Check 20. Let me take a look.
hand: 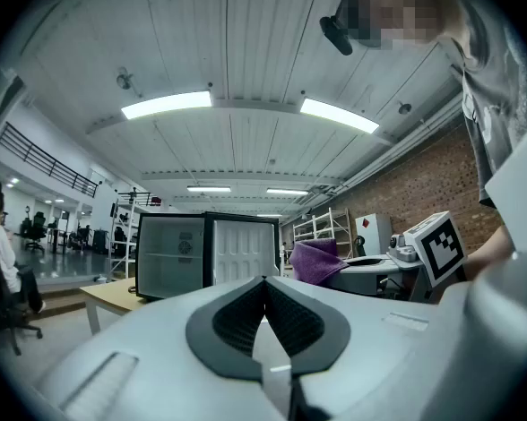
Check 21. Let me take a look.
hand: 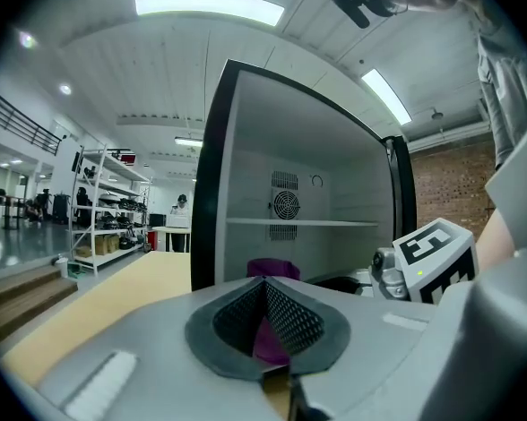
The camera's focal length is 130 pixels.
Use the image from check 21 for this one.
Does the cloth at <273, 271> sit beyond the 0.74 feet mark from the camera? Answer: Nope
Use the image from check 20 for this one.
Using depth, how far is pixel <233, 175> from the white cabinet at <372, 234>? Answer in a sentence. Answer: Measured point to point, pixel <233, 175> and the white cabinet at <372, 234> are 11 feet apart.
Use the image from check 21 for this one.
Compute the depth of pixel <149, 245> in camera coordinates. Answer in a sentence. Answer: The image puts pixel <149, 245> at a depth of 9 feet.
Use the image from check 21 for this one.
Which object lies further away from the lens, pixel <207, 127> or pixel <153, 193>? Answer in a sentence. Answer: Checking pixel <207, 127> against pixel <153, 193>, the farther from the camera turns out to be pixel <153, 193>.
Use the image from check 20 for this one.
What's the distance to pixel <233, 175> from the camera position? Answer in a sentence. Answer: The camera's distance to pixel <233, 175> comes out to 11 feet.
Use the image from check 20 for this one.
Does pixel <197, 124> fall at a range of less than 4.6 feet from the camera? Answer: Nope
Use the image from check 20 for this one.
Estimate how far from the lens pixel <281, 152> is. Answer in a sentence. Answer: The camera is separated from pixel <281, 152> by 9 feet.
